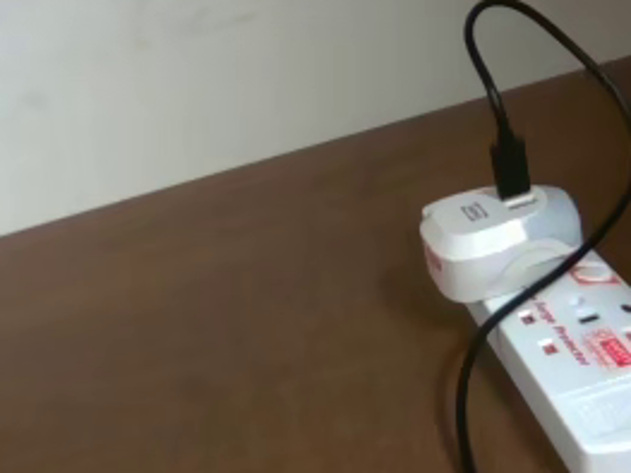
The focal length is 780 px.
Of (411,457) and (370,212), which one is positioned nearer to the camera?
(411,457)

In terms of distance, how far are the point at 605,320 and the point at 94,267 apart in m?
0.34

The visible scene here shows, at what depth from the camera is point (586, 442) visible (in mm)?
285

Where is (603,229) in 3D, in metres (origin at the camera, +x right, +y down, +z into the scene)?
(0.158, -0.004, 0.440)

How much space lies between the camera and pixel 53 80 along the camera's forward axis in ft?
1.86

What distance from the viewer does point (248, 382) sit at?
393mm

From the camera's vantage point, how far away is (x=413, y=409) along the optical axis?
1.158 feet

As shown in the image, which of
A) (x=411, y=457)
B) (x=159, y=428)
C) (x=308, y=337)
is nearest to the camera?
(x=411, y=457)

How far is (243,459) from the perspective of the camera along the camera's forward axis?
34.6cm

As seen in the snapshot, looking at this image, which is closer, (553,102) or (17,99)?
(17,99)

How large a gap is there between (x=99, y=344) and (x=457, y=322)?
205 millimetres

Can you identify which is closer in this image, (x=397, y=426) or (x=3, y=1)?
(x=397, y=426)

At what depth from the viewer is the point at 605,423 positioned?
291 millimetres

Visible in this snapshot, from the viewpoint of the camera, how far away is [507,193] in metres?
0.37

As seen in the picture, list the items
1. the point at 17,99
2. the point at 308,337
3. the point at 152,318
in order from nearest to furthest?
the point at 308,337 → the point at 152,318 → the point at 17,99

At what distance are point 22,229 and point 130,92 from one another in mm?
145

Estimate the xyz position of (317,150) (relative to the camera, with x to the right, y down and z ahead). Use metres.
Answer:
(0.001, -0.069, 0.623)

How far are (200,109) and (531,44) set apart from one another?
266 mm

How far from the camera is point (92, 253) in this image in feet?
1.82

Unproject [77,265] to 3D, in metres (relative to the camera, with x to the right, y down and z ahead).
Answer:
(-0.169, 0.021, 0.543)

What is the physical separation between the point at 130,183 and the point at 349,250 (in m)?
0.22

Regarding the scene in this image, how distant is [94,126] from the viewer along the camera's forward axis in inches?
23.11

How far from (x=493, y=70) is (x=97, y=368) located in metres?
0.39
